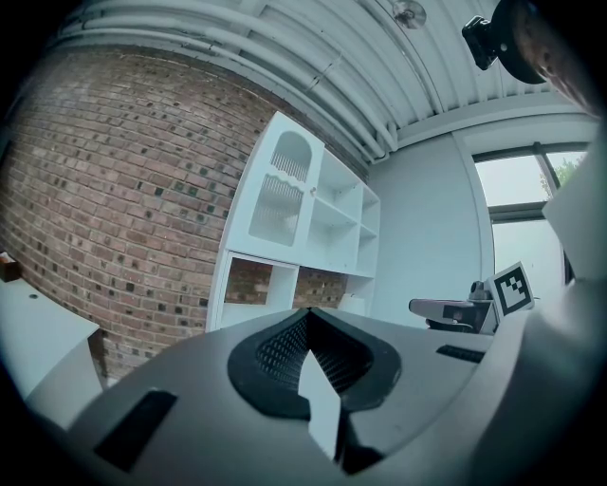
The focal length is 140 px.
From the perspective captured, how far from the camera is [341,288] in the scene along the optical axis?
1208 mm

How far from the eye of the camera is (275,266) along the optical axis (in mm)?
730

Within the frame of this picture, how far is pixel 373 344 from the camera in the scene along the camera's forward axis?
0.187 feet

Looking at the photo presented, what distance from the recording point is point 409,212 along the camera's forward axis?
3.935 ft

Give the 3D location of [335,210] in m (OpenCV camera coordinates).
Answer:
(0.164, -0.166, 0.752)

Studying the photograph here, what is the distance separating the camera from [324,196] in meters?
1.03

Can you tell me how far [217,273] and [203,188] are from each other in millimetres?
484

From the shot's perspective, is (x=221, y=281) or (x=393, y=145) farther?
(x=393, y=145)

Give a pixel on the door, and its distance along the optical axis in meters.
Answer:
[283,185], 0.545 meters

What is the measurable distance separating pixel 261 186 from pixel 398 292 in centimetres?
133.9

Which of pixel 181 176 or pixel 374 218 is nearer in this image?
pixel 181 176

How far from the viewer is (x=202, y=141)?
59.8cm

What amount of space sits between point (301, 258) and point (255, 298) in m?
0.41

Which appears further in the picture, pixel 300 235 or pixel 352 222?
pixel 352 222

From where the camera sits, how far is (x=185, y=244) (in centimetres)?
56.7

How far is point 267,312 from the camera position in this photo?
24.50 inches

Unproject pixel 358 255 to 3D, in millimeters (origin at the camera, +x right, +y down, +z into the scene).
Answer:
(431, 118, 1096)

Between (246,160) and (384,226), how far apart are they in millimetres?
1361
